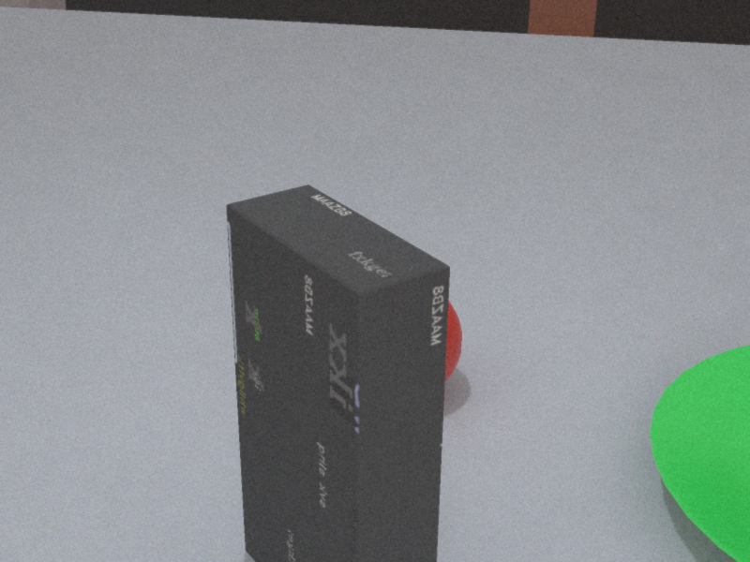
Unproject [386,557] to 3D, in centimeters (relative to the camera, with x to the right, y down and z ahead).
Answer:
(0.4, 10.4, 40.8)

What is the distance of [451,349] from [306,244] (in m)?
0.214

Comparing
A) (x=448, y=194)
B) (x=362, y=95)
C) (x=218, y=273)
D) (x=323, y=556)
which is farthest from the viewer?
(x=362, y=95)

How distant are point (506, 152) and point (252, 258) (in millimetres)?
591

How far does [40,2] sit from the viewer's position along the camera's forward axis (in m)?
2.331

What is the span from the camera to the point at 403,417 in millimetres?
385

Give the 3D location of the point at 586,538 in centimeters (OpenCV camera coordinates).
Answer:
(9.7, 11.9, 50.3)

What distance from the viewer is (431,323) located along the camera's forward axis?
0.375m

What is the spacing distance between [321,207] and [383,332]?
71mm

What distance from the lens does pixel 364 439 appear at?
1.237 feet

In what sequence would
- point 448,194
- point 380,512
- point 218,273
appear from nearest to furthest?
point 380,512
point 218,273
point 448,194

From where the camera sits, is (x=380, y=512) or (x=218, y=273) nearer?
(x=380, y=512)

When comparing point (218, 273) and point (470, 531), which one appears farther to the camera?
point (218, 273)

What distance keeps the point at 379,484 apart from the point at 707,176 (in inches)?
24.33

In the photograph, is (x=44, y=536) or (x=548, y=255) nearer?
(x=44, y=536)

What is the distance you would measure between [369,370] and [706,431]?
260 mm

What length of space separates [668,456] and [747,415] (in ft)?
0.261

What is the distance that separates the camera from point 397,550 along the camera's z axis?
1.346 ft

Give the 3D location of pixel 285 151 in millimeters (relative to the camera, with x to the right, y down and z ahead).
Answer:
(-79, -115, 964)

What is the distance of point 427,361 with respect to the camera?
38.1 centimetres

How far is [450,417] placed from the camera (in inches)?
23.25

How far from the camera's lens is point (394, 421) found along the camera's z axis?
0.383 meters

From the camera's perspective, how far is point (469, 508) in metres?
0.521
